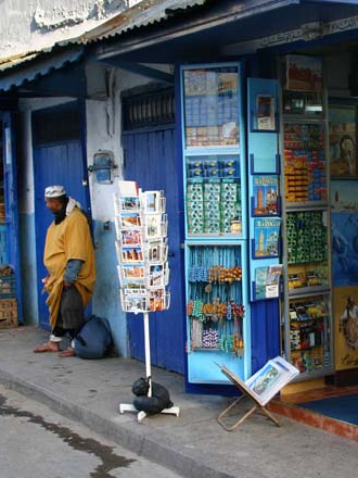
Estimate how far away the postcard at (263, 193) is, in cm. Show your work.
Endpoints: (265, 175), (265, 216)
True span ≈ 33.9 cm
Apparent span = 216 − 175 = 41 px
Focal length ≈ 880 px
Depth = focal length × true span ÷ apparent span = 880 × 33.9 ÷ 41 = 727.6 cm
